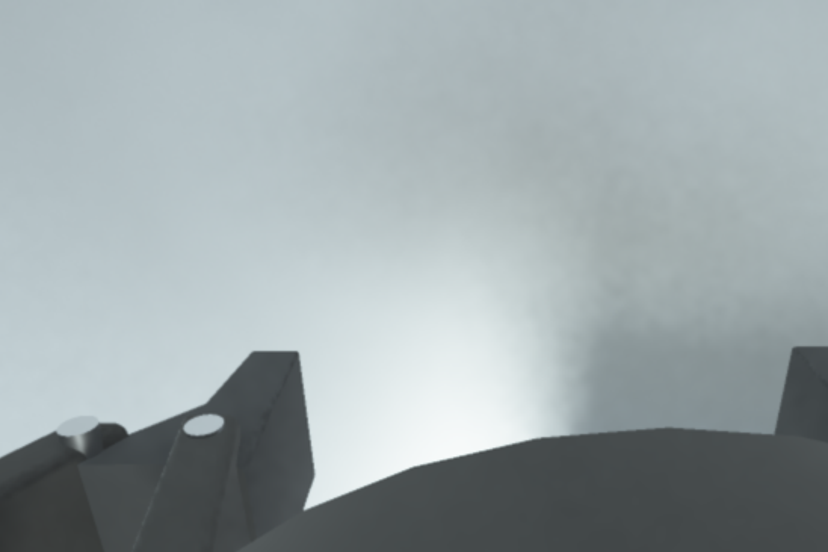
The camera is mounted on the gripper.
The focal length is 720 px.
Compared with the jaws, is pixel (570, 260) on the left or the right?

Right.

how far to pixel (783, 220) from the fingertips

8.0 centimetres.

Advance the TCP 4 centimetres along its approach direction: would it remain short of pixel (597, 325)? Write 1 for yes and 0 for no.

1

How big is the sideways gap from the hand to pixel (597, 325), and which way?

1.8 centimetres to the right.

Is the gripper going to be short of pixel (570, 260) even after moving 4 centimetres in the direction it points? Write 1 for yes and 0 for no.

1

